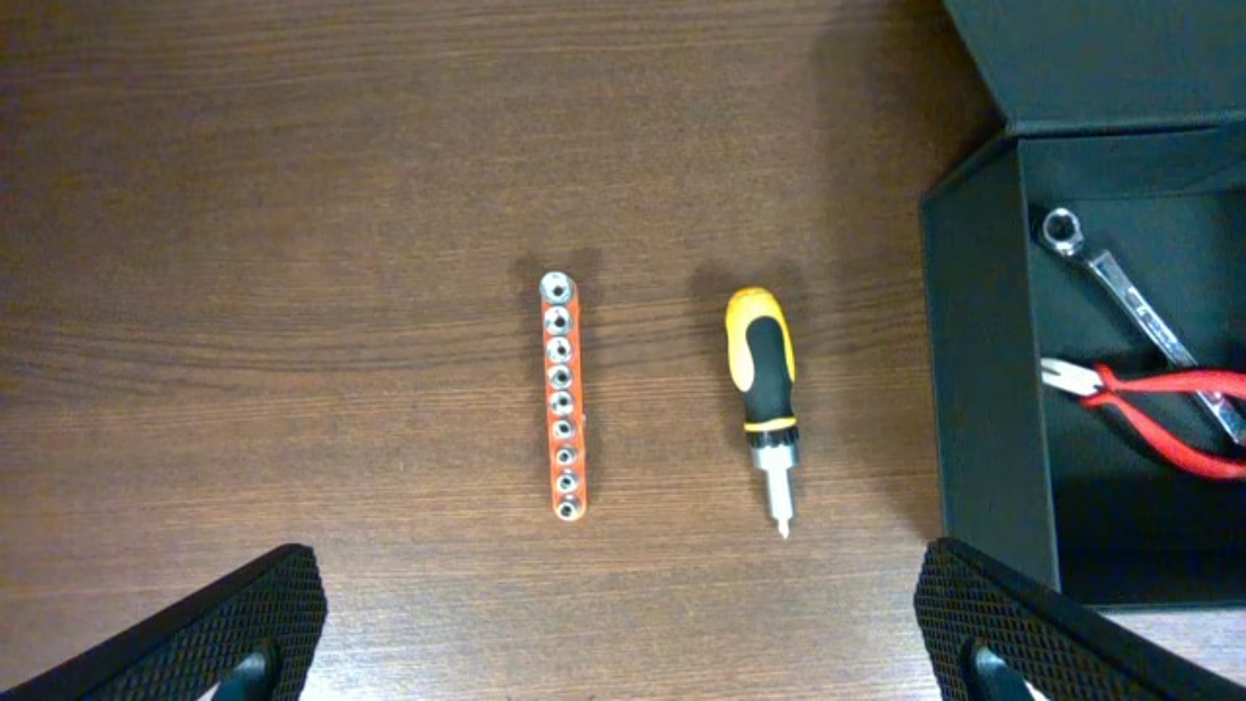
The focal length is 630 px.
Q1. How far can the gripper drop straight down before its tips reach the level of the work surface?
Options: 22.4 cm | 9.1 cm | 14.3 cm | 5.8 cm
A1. 22.4 cm

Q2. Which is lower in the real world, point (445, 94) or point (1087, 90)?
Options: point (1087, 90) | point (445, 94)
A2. point (445, 94)

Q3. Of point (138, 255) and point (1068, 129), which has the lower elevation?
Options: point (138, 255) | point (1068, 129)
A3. point (138, 255)

